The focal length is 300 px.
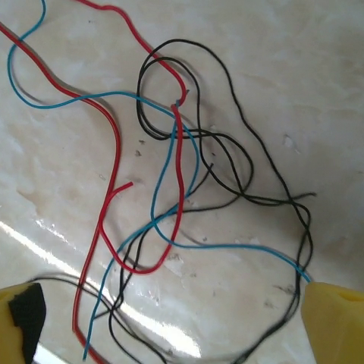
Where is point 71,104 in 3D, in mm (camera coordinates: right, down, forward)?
(-79, -55, 211)

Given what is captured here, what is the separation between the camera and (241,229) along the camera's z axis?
8.12 inches

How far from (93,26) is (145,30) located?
1.50 inches

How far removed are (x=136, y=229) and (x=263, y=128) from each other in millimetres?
112

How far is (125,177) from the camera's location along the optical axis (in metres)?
0.209

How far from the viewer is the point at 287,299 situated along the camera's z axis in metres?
0.204

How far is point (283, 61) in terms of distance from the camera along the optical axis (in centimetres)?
20.8

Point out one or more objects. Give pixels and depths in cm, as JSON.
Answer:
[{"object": "knot", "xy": [177, 106], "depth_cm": 19.8}]

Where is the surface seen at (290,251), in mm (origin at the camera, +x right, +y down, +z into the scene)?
(74, 47, 205)

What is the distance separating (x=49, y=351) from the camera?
20.6 centimetres

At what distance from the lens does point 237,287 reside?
20.5 cm

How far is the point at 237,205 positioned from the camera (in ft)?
0.679

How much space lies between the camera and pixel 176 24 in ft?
0.691

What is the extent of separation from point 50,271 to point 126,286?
5.5 cm

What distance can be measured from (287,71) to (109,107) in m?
0.126
